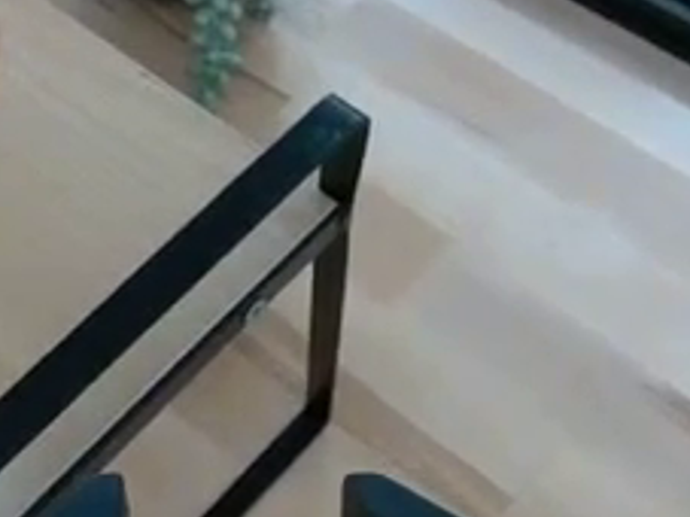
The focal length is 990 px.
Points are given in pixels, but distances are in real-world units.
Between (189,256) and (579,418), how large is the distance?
22.6 cm

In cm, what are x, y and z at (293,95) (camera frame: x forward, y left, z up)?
(45.4, 2.5, 7.2)

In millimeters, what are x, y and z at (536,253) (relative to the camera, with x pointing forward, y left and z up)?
(418, -74, 1)

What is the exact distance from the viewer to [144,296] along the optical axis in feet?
0.633

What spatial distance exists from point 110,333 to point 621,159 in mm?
305

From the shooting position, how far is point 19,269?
23.0 centimetres

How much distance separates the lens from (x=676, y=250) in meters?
0.422

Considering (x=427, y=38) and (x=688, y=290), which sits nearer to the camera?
(x=688, y=290)

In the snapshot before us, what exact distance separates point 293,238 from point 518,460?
169 mm

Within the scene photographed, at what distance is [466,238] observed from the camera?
420 mm

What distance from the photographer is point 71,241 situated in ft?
0.771

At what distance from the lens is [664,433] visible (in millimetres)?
382

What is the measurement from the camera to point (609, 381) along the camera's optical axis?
0.391 meters

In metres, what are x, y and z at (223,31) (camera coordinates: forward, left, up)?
(0.439, 0.054, 0.098)

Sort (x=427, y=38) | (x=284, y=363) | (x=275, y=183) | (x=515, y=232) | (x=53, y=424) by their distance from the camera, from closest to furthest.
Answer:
(x=53, y=424)
(x=275, y=183)
(x=284, y=363)
(x=515, y=232)
(x=427, y=38)

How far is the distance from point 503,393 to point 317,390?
0.073 meters

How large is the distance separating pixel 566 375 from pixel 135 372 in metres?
0.219

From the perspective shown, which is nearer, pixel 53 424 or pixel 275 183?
pixel 53 424

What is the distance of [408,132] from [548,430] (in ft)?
0.471

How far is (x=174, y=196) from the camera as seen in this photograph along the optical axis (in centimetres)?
24.4

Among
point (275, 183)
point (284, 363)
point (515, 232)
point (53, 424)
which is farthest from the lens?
point (515, 232)

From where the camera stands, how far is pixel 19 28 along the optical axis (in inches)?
10.65
